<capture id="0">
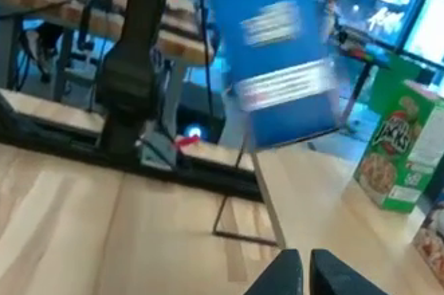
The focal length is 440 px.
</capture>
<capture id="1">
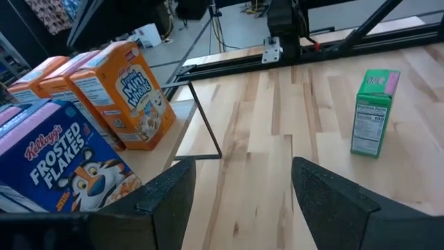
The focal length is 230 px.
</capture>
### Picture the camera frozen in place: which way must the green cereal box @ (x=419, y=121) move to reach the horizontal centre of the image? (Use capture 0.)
left

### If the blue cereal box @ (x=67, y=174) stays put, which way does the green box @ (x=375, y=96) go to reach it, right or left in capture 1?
left

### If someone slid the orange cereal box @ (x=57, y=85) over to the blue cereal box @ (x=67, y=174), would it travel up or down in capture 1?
down

